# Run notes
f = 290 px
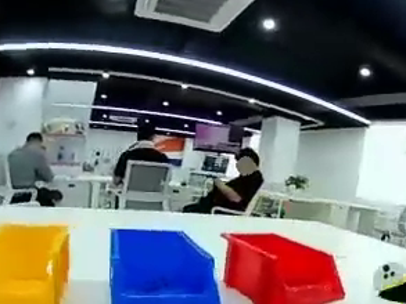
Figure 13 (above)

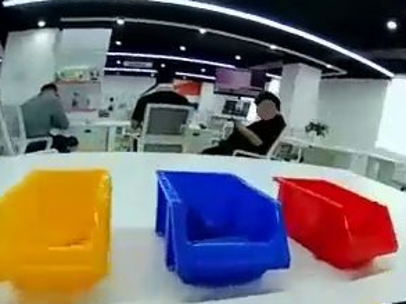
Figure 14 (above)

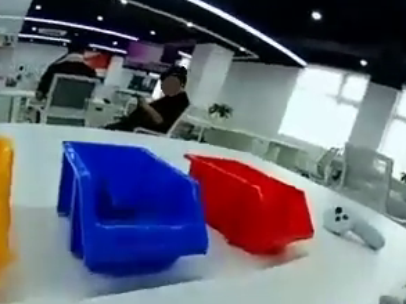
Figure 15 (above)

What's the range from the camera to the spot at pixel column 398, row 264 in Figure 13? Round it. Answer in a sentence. Along the camera's viewing axis, the spot at pixel column 398, row 264 in Figure 13 is 44 centimetres out.
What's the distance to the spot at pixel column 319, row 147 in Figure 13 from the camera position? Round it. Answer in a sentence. The spot at pixel column 319, row 147 in Figure 13 lies at roughly 631 centimetres from the camera.
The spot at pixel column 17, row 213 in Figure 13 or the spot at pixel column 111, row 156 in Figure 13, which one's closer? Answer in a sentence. Checking the spot at pixel column 111, row 156 in Figure 13 against the spot at pixel column 17, row 213 in Figure 13, the one with less depth is the spot at pixel column 17, row 213 in Figure 13.
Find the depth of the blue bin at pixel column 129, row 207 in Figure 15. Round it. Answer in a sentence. Measured from the camera, the blue bin at pixel column 129, row 207 in Figure 15 is 37 centimetres away.
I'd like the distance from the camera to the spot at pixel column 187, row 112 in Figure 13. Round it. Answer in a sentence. In camera coordinates, the spot at pixel column 187, row 112 in Figure 13 has a depth of 600 centimetres.
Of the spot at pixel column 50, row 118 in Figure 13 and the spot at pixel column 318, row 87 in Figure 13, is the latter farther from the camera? Yep.
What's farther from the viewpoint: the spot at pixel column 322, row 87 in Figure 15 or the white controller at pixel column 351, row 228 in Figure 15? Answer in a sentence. Comparing the spot at pixel column 322, row 87 in Figure 15 with the white controller at pixel column 351, row 228 in Figure 15, the object at greater depth is the spot at pixel column 322, row 87 in Figure 15.
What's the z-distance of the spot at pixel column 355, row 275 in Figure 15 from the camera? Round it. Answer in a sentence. Along the camera's viewing axis, the spot at pixel column 355, row 275 in Figure 15 is 34 centimetres out.
